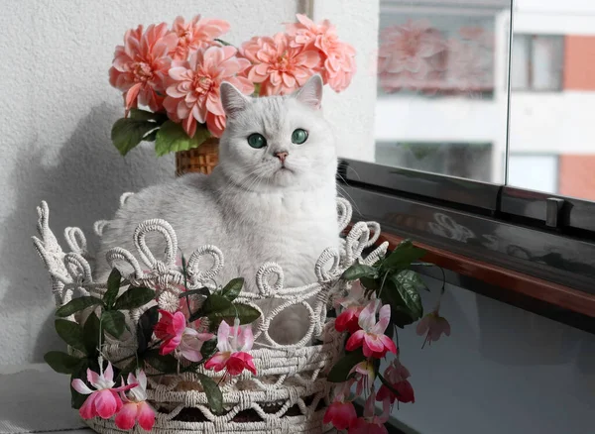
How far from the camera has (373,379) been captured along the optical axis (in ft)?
2.78

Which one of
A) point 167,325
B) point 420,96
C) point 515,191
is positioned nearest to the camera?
point 167,325

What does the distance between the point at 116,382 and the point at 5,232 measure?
0.66 meters

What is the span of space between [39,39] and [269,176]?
25.3 inches

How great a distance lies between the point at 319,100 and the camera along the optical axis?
1.08m

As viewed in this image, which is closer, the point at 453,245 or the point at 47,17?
the point at 453,245

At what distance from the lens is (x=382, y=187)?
133cm

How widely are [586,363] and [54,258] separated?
26.8 inches

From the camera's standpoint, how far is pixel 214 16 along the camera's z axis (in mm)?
1496

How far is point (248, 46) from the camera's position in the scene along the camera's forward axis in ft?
3.97

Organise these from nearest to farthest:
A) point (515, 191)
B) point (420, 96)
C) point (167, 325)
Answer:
1. point (167, 325)
2. point (515, 191)
3. point (420, 96)

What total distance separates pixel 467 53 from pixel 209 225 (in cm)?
47

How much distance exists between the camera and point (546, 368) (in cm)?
84

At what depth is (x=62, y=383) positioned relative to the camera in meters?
1.19

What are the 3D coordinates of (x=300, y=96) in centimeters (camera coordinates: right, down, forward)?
(1, -17, 107)

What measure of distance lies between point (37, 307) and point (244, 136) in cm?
65

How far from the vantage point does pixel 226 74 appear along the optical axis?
1.16 meters

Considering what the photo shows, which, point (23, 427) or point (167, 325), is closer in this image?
point (167, 325)

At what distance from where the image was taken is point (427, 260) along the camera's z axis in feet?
3.27

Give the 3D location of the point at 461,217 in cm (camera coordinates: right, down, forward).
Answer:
(23, 0, 103)

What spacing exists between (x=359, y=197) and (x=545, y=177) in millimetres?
463

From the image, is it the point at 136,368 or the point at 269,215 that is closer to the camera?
the point at 136,368

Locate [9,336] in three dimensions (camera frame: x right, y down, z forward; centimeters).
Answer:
(-55, 23, 141)
